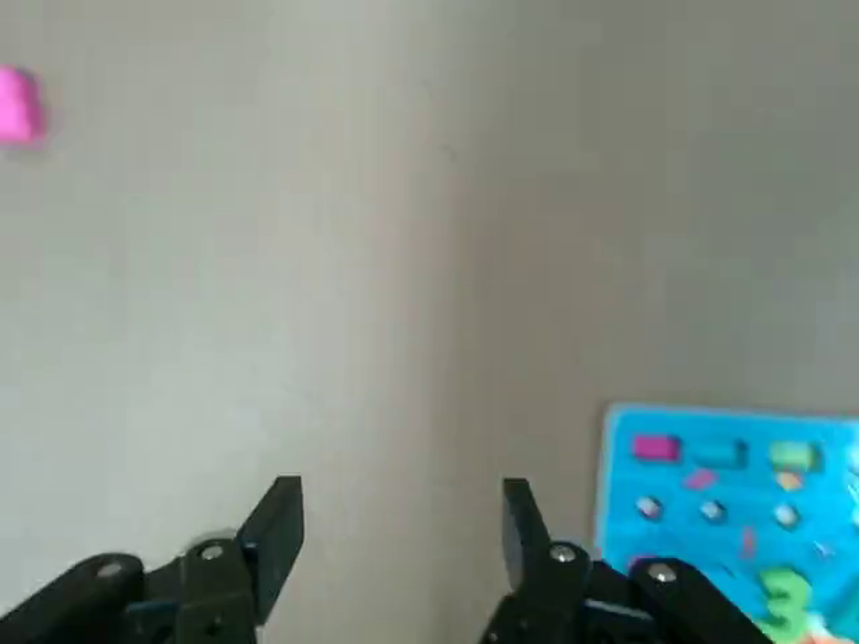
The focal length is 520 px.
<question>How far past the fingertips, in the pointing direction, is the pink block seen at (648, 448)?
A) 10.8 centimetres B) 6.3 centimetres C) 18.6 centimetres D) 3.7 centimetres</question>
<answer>A</answer>
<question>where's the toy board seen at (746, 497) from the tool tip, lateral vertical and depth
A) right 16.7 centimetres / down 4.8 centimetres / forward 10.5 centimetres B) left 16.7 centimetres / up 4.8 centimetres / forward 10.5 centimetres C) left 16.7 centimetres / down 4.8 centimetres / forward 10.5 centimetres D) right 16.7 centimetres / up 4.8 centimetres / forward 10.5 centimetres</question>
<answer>A</answer>
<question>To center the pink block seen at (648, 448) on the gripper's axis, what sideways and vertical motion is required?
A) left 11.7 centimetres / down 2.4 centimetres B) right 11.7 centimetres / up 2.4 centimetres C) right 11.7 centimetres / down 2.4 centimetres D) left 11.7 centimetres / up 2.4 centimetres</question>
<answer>C</answer>
